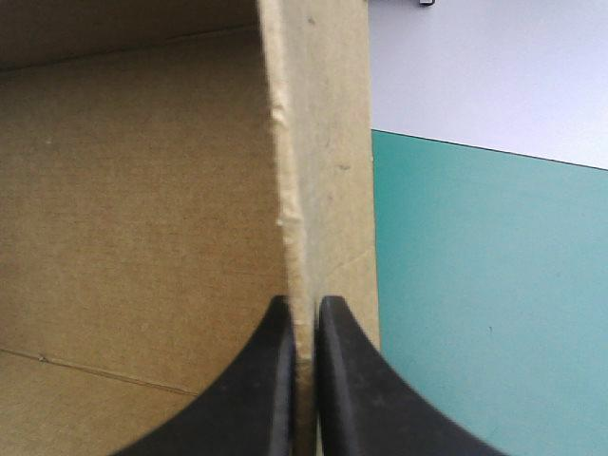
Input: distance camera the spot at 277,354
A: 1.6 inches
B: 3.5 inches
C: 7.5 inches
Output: B: 3.5 inches
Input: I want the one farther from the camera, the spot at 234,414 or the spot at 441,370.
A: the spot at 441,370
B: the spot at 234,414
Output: A: the spot at 441,370
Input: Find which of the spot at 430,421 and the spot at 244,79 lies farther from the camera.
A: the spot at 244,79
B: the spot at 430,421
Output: A: the spot at 244,79
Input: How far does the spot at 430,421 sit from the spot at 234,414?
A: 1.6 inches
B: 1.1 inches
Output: B: 1.1 inches
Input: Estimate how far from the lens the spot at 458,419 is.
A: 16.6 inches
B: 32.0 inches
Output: A: 16.6 inches
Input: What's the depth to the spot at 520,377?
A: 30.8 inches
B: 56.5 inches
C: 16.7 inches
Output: C: 16.7 inches
